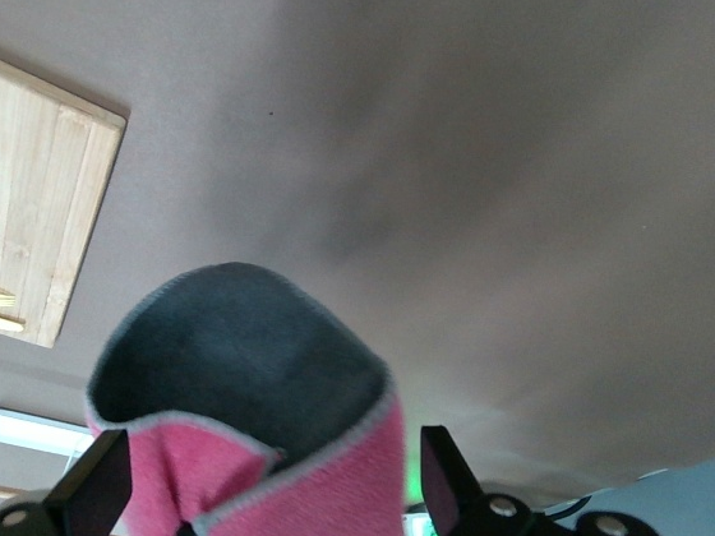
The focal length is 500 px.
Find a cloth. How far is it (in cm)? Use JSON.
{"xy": [236, 361], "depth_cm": 23.3}
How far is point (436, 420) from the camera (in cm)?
66.2
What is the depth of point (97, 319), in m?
0.529
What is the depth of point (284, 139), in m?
0.357
